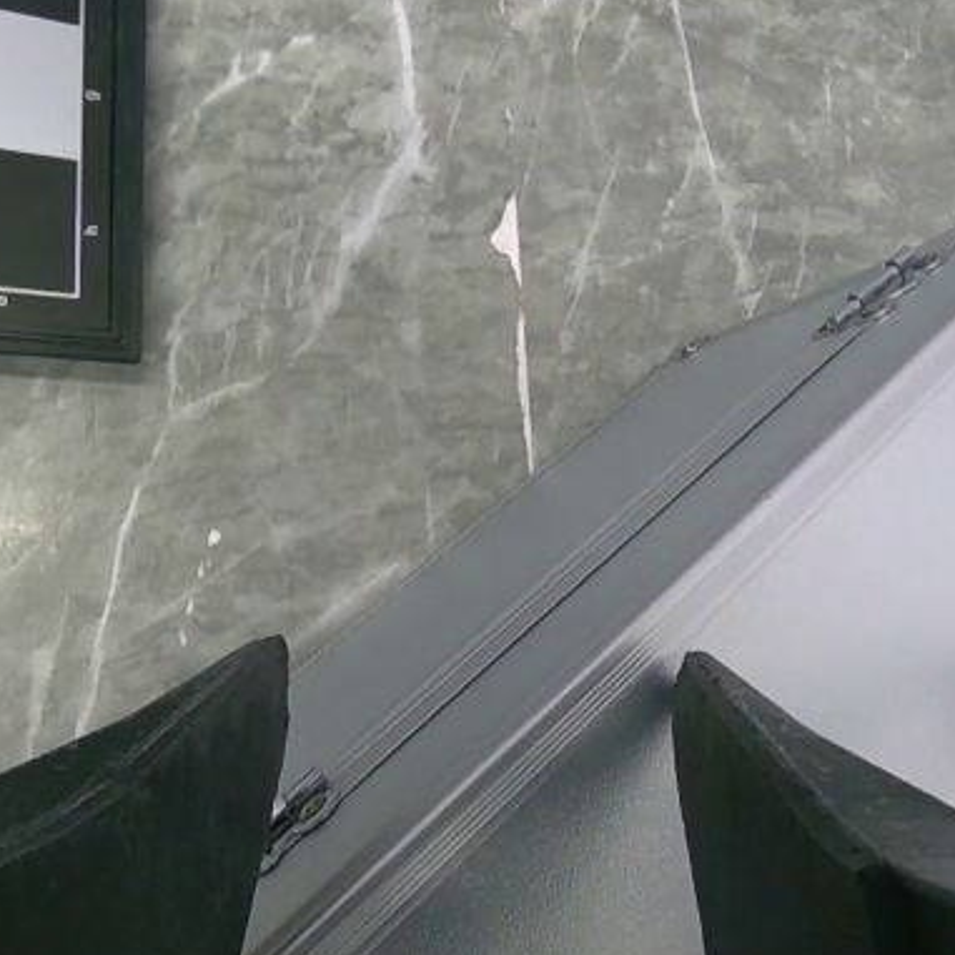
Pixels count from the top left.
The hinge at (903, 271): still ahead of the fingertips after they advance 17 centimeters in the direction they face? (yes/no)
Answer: No.
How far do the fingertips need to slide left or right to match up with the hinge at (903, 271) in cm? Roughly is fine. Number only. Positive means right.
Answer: +9
